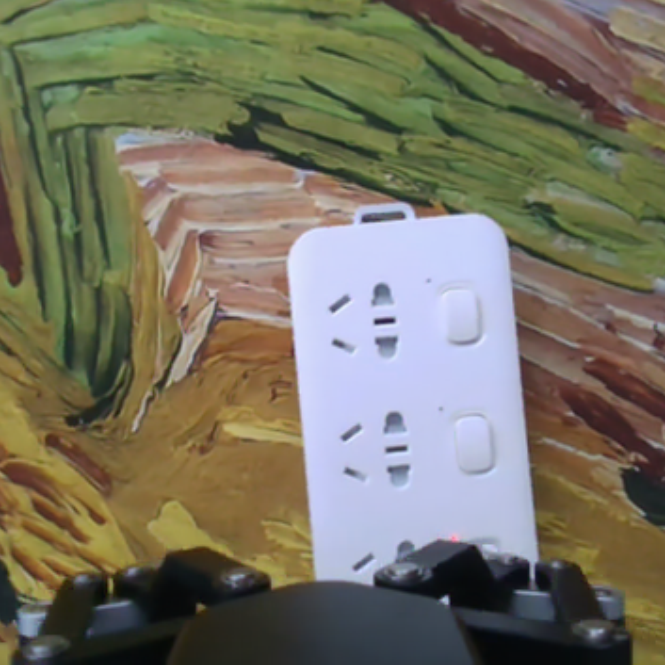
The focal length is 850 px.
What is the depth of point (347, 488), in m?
0.269
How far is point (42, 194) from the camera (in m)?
0.294
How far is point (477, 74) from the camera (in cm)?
30.2
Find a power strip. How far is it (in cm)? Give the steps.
Pixel: (400, 279)
Edges: (301, 399), (518, 379)
Span in the image = sqrt((518 - 301)**2 + (399 - 379)**2) = 218 px
Actual span ~ 7.0 cm
Depth = focal length * actual span / span in the image = 850 * 7.0 / 218 = 27.3 cm
